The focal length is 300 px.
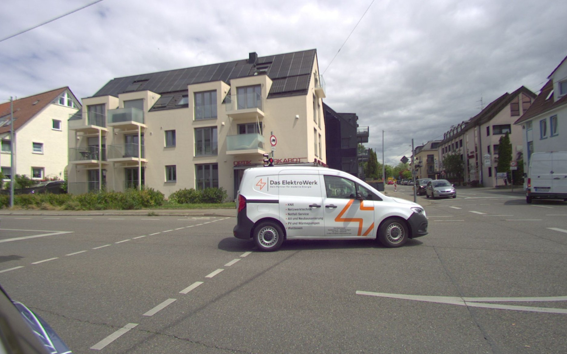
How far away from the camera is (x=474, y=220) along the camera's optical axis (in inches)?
382

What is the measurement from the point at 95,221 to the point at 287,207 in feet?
39.7

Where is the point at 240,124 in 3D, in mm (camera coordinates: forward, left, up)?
(22751, 3237, 3849)

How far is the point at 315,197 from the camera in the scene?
6.44m

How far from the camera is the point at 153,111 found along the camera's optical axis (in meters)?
24.2

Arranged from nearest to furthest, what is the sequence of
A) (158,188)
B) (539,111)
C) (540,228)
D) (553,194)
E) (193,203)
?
1. (540,228)
2. (553,194)
3. (193,203)
4. (158,188)
5. (539,111)

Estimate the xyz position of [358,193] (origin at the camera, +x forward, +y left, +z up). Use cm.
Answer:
(642, -158, -34)

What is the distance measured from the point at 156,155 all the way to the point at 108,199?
5485mm

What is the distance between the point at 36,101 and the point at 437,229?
48852mm

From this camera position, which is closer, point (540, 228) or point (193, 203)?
point (540, 228)

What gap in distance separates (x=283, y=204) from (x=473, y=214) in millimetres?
9063

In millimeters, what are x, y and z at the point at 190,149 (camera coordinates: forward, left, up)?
(23523, 7259, 2114)

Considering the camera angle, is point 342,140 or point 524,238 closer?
point 524,238

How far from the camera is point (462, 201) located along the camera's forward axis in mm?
18340

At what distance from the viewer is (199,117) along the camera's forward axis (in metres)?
24.1

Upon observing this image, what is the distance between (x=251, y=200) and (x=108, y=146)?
23980mm

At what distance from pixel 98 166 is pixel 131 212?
11.4m

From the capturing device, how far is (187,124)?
2363 cm

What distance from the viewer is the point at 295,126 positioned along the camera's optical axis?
21438mm

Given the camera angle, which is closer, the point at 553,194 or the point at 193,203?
the point at 553,194

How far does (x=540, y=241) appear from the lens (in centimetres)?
622

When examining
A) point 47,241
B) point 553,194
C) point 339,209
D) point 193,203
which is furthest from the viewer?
point 193,203

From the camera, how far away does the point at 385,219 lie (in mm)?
6519
